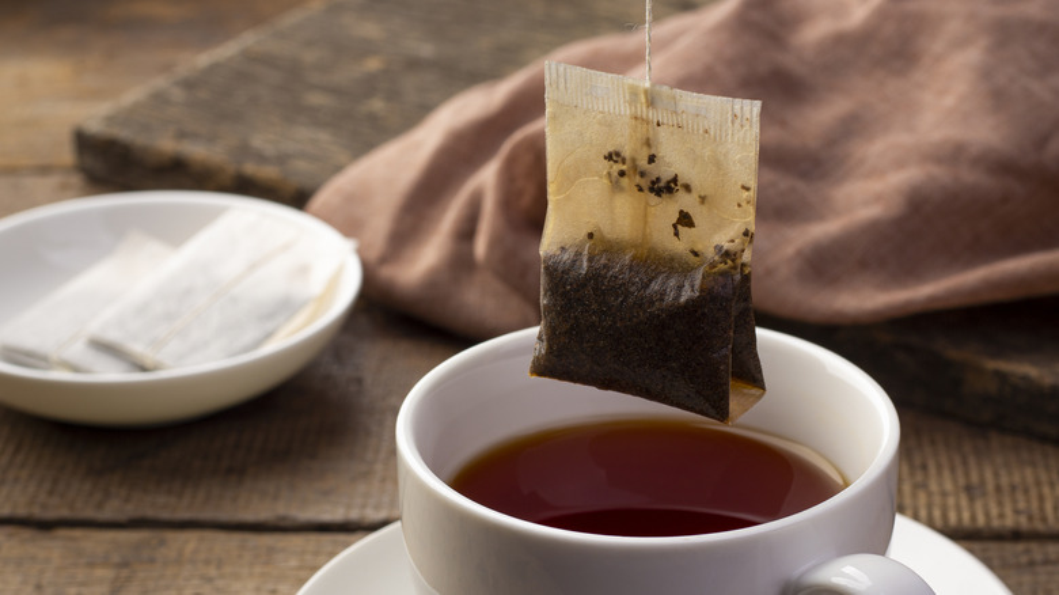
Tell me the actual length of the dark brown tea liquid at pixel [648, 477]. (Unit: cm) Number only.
7.6

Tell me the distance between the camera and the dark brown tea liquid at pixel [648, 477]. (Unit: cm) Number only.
35.5

